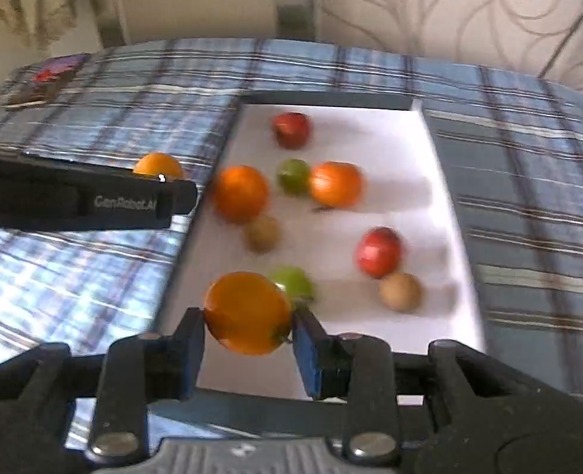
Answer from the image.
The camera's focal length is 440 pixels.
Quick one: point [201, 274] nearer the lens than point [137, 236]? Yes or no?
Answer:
yes
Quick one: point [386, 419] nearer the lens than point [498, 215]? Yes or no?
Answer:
yes
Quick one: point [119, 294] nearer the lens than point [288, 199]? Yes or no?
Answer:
yes
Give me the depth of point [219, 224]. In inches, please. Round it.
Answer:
about 12 in
